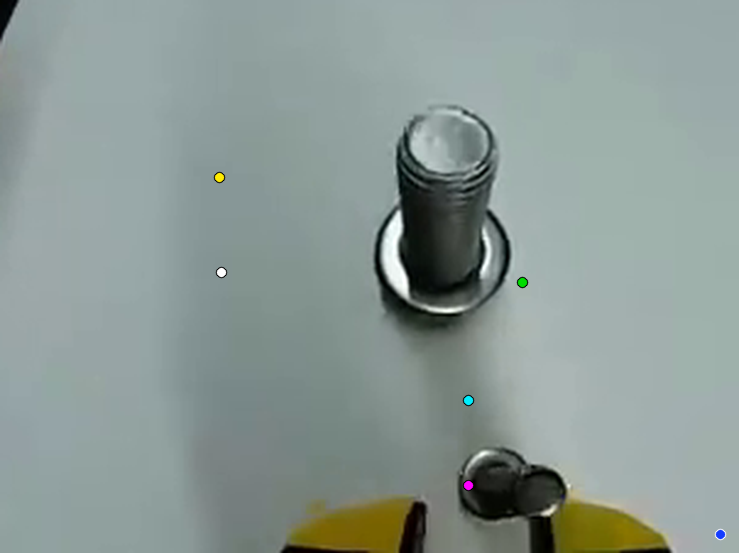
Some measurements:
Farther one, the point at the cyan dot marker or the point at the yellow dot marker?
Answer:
point at the yellow dot marker
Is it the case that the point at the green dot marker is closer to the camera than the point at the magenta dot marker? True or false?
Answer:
False.
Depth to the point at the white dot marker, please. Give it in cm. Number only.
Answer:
16.2
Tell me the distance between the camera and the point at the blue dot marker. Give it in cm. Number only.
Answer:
11.3
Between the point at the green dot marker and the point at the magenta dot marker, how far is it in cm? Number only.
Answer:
6.2
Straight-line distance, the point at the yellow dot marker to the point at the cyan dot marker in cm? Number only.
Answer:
11.3
